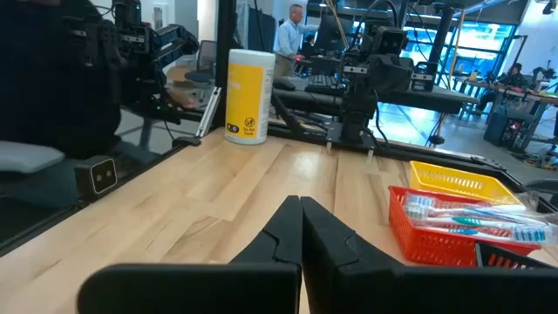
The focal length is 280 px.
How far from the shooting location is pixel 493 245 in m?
0.33

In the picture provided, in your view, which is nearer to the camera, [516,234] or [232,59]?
[516,234]

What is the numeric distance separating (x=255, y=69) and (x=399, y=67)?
30.0 centimetres

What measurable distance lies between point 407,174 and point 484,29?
17.636ft

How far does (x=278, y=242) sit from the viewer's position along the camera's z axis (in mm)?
68

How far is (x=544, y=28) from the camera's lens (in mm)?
4171

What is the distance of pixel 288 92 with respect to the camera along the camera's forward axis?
1.11 meters

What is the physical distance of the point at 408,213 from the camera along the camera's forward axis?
0.40 m

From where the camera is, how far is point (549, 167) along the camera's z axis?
348.6 cm

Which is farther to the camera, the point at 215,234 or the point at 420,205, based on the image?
the point at 420,205

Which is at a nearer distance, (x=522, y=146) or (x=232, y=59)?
(x=232, y=59)

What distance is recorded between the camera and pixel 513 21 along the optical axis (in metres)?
4.42

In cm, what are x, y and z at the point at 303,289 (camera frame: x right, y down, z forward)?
(2.9, 13.8, 30.0)

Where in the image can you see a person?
(288, 35)

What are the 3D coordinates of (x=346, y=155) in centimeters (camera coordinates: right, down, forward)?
(17.5, -0.8, 70.8)

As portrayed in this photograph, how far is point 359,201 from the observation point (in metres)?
0.49

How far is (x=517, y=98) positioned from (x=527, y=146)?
703 mm

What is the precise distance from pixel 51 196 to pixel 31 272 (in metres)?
0.15
